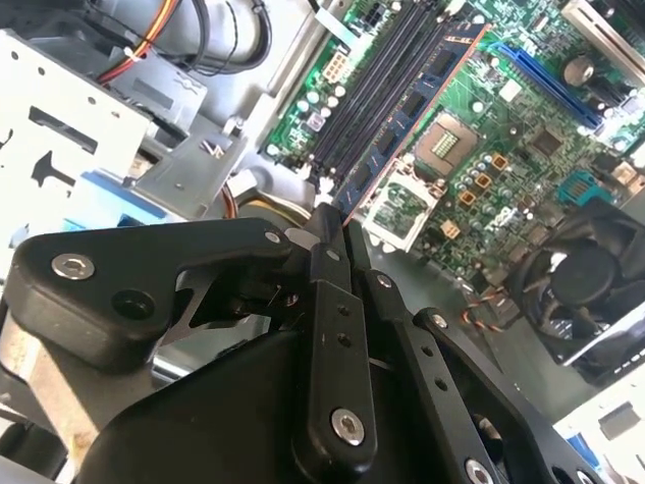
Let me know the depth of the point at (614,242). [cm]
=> 25.6 cm
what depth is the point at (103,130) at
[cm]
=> 16.9 cm
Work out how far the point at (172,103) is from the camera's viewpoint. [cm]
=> 26.2 cm
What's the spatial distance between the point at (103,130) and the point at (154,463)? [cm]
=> 15.7 cm
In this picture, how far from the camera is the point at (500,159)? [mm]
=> 321 mm
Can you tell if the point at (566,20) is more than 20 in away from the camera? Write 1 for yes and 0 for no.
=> 0
